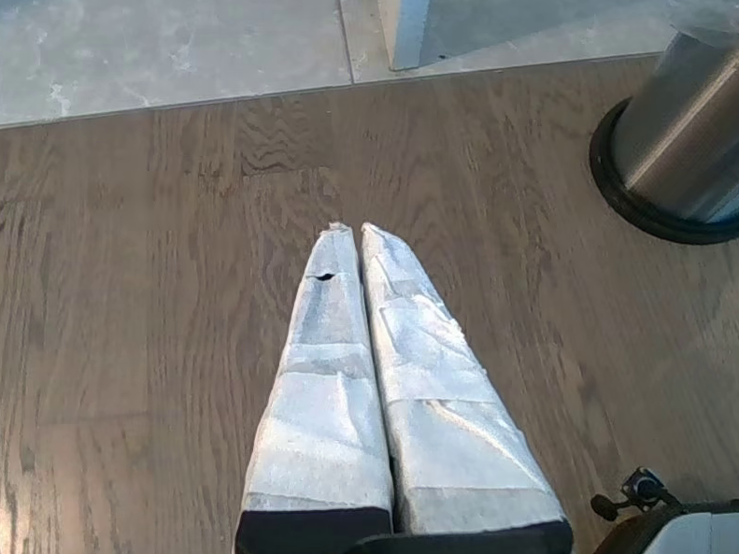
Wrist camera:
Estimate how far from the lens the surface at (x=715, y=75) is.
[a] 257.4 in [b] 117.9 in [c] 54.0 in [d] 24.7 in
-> d
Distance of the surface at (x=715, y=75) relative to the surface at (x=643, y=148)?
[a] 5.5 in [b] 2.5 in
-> a
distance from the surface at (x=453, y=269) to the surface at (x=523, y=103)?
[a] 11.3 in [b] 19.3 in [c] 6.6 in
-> a
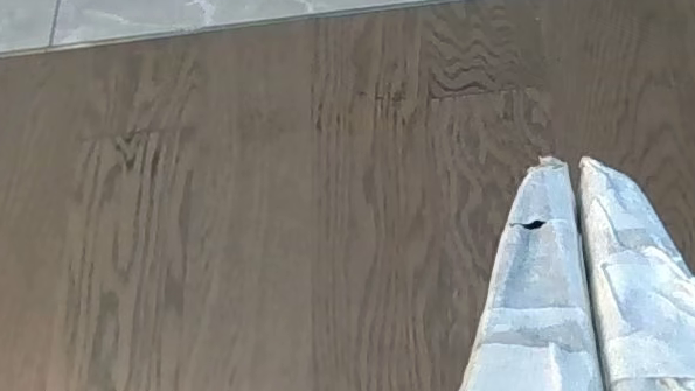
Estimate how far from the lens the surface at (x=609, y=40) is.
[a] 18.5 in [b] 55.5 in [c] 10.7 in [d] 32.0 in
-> d
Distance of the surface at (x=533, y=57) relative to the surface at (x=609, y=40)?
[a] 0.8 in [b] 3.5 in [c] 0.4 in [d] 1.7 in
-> b
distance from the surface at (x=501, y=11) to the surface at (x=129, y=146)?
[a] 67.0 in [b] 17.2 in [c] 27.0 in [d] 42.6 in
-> b
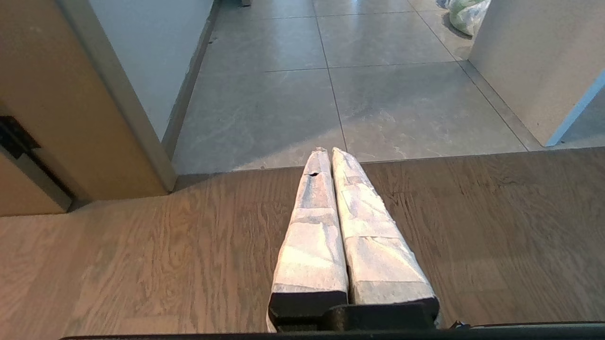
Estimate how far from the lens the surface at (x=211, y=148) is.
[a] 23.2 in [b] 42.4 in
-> b
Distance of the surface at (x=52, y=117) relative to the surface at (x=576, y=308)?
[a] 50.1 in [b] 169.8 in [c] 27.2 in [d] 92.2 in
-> a
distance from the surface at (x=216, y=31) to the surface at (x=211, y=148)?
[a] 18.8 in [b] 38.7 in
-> b
